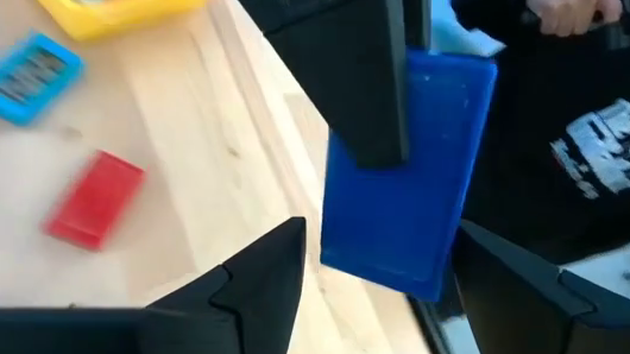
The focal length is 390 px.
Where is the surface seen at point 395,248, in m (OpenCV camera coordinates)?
(0.020, 0.018, 0.095)

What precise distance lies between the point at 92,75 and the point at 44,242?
0.428ft

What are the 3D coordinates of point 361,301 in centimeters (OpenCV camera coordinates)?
(4.5, 11.8, 36.7)

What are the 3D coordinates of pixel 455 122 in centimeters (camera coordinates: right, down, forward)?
(3.0, -1.2, 8.0)

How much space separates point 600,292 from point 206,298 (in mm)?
66

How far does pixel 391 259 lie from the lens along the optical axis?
0.316ft

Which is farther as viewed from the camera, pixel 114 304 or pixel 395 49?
pixel 114 304

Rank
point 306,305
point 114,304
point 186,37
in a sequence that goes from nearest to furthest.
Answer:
point 114,304 → point 306,305 → point 186,37

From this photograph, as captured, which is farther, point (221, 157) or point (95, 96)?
point (221, 157)

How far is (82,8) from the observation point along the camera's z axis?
10.48 inches

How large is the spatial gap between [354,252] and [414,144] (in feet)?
0.109

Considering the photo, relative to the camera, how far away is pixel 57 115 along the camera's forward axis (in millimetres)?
283

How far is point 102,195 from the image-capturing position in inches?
10.47

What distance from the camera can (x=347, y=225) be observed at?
98mm

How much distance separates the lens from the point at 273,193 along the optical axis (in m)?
0.356

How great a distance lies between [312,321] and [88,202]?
0.635 feet

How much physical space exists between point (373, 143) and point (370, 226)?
0.023 m

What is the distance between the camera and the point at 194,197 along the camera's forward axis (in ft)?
1.034

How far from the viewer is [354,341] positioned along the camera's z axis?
1.136 feet

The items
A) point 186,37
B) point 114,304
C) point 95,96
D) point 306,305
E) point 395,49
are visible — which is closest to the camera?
point 395,49

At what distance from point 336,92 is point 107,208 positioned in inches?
9.25

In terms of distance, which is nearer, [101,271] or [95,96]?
[101,271]

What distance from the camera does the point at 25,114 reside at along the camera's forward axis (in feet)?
0.859
